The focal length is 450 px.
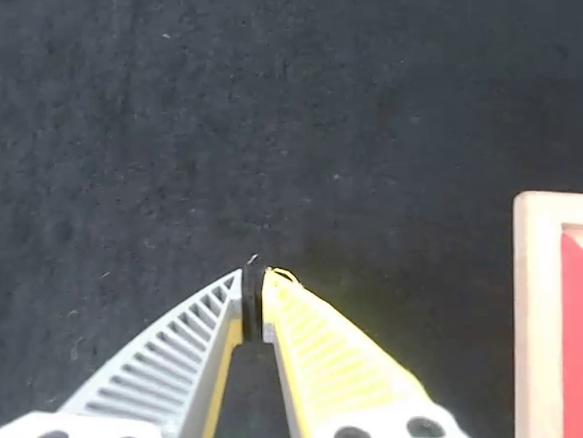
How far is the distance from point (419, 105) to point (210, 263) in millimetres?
93

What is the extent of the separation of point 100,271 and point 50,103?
6.8cm

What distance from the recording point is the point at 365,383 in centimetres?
8.8

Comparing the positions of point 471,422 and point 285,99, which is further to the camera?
point 285,99

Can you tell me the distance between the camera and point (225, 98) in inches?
6.52

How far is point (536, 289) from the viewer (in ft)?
0.473

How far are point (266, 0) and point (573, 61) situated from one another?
0.114 m

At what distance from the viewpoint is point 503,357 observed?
0.478 feet

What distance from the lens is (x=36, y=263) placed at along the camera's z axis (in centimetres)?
15.5

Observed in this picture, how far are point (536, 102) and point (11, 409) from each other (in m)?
0.207

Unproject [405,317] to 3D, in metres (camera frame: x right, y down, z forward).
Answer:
(0.037, 0.032, 0.149)

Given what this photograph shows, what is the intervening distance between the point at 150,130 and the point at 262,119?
1.63 inches

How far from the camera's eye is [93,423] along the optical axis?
72mm

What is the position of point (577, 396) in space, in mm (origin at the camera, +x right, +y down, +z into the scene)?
(85, 53, 139)

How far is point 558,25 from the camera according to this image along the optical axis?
0.169m

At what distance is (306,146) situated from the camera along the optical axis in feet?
0.529

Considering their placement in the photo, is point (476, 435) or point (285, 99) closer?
point (476, 435)

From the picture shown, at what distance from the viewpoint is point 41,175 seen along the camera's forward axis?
0.161 m

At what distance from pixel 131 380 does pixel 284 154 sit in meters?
0.096

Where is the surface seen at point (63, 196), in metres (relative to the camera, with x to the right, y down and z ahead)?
(-0.082, -0.008, 0.159)
